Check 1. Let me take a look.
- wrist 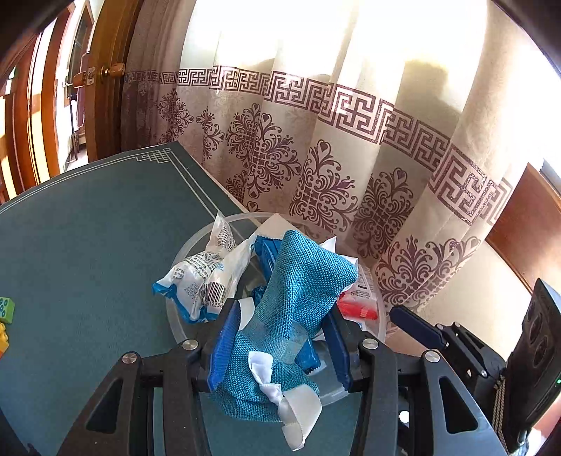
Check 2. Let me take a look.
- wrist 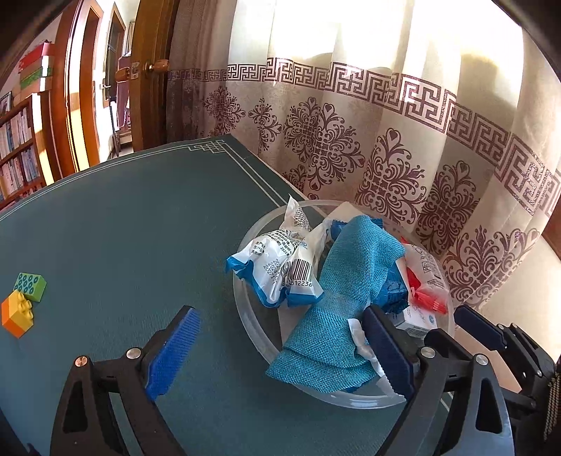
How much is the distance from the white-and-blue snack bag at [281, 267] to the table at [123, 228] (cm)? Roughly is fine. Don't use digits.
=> Twenty-one centimetres.
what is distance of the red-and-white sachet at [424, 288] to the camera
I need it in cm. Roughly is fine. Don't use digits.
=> Fifteen centimetres.
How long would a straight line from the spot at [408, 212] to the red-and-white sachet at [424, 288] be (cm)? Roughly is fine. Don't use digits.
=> Eleven centimetres.
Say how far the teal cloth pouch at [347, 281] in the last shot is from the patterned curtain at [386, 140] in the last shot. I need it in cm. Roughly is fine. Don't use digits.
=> Eighteen centimetres.
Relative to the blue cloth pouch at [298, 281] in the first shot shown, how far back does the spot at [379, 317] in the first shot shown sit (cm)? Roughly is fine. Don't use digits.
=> Eleven centimetres.
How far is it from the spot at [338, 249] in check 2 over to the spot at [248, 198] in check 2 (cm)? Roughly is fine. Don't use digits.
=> Nineteen centimetres.
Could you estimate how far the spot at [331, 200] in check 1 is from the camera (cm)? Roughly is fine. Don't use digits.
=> Twenty-five centimetres.
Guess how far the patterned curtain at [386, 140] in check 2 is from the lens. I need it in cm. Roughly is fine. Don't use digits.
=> Twenty centimetres.
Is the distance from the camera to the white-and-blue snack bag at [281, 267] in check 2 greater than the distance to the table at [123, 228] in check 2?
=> No.
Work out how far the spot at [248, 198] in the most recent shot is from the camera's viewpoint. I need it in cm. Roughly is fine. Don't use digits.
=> Twenty-nine centimetres.
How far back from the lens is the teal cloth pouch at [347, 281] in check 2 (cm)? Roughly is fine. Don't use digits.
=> Twelve centimetres.
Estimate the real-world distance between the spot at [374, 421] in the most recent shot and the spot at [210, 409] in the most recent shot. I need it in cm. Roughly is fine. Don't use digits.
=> Thirteen centimetres.
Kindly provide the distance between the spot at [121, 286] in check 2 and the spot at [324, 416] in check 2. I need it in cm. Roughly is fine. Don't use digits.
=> Twenty-one centimetres.
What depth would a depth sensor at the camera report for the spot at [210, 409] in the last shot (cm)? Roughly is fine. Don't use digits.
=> Eleven centimetres.
